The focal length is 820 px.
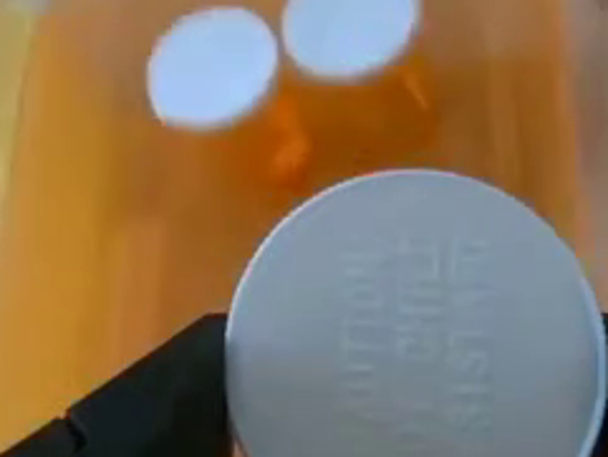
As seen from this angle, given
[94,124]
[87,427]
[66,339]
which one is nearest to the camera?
[87,427]

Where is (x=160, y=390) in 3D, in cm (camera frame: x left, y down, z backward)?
(1.4, 1.6, -8.2)

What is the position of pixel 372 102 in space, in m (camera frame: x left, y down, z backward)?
(-0.024, -0.044, -0.287)

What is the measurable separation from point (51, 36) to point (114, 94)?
41 mm

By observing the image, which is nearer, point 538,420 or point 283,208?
point 538,420

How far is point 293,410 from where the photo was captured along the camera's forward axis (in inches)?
3.74

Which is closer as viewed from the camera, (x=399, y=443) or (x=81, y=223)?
(x=399, y=443)

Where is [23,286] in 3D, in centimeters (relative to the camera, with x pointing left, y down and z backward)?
(9.7, 2.0, -28.8)

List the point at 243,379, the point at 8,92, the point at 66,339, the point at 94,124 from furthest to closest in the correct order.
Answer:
the point at 8,92, the point at 94,124, the point at 66,339, the point at 243,379

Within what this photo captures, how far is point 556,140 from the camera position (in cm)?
30.6

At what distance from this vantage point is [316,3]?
27.0cm

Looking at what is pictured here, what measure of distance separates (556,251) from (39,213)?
0.791 ft

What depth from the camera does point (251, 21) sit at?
277 mm

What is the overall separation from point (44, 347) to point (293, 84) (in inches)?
5.06

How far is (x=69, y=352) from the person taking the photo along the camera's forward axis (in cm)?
31.0

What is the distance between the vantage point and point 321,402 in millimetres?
94

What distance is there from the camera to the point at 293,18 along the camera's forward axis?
0.272m

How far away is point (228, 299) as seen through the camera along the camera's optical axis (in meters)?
0.326

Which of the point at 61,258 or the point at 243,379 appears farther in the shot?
the point at 61,258

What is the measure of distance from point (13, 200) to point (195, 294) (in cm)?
8.0

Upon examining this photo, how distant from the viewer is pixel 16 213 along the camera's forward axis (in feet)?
0.948

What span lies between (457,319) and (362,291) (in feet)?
0.038
